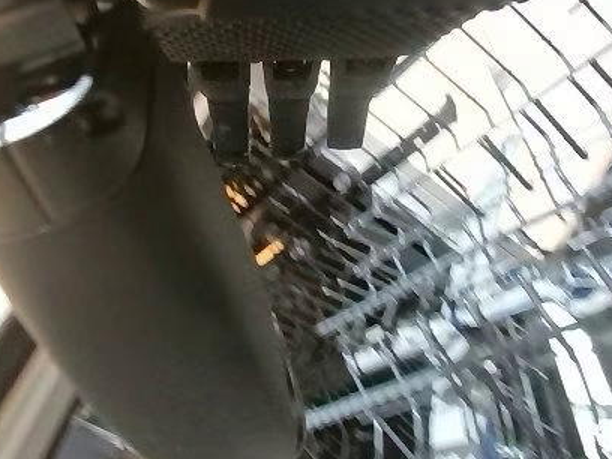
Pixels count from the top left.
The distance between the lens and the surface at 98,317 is 5.9 centimeters.
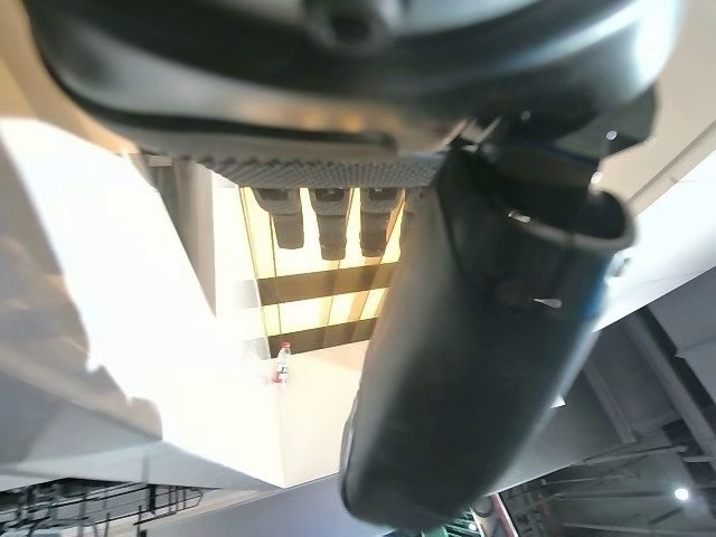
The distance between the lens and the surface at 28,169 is 7.8 centimeters.
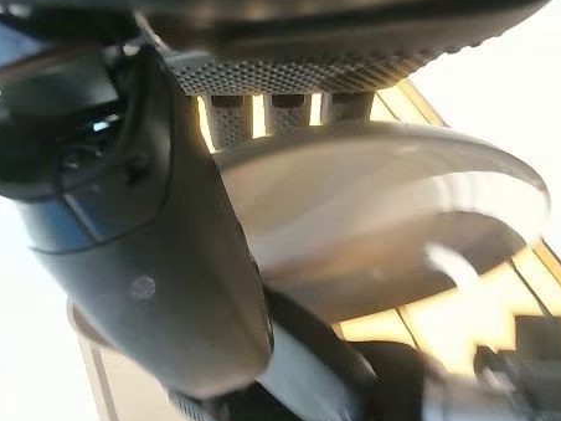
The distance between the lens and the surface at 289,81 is 8.7 centimeters.
